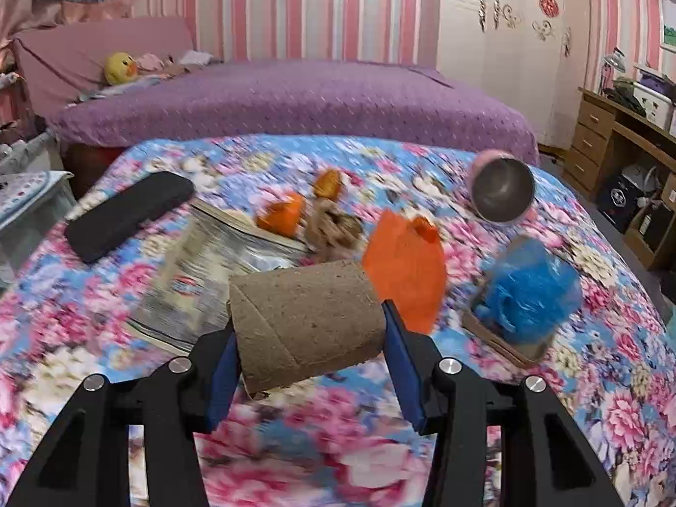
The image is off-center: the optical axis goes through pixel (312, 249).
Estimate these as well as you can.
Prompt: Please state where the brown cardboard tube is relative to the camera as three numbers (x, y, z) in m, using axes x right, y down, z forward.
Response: (-0.003, 0.031, 0.102)

